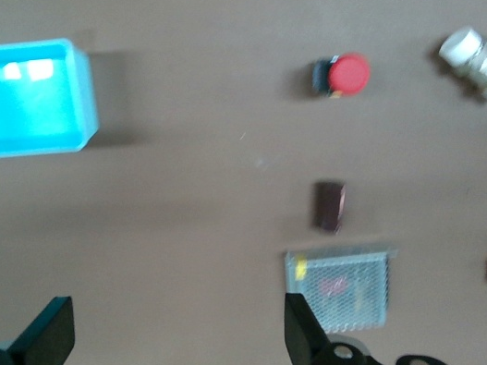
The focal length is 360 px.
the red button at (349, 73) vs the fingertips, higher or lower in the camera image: higher
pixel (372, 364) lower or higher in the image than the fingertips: lower
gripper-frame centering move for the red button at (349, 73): 15.1 centimetres right and 13.7 centimetres up
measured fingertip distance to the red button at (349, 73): 28.0 centimetres
